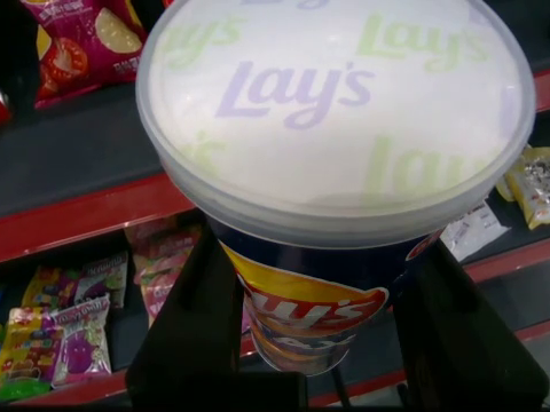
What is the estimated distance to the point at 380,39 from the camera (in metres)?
0.069

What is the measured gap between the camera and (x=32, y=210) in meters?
0.346

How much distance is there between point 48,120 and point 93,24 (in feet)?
0.401

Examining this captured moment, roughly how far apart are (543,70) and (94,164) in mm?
453

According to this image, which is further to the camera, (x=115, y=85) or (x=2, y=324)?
(x=2, y=324)

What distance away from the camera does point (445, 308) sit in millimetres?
79

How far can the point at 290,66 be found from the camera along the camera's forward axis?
0.067 m

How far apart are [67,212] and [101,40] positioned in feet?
0.700

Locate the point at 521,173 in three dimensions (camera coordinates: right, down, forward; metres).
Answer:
(0.526, -0.069, 0.772)

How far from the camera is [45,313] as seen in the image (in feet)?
2.443

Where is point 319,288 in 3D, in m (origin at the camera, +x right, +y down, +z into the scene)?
(0.009, 0.016, 0.072)

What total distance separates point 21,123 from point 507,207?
2.765ft

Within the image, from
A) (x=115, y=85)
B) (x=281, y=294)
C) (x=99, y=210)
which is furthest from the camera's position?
(x=115, y=85)

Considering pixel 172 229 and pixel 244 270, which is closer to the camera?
pixel 244 270

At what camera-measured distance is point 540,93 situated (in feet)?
1.198

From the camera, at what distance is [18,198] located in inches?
13.96

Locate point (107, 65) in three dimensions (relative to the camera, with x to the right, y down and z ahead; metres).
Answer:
(-0.197, -0.165, 0.446)

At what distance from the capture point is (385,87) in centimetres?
6.4

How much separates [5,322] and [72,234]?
0.600m

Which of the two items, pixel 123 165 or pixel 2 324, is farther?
pixel 2 324

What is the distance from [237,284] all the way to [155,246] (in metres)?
0.752

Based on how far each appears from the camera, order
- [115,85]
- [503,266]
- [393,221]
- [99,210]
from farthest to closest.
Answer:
[503,266]
[115,85]
[99,210]
[393,221]

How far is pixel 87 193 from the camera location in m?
0.347
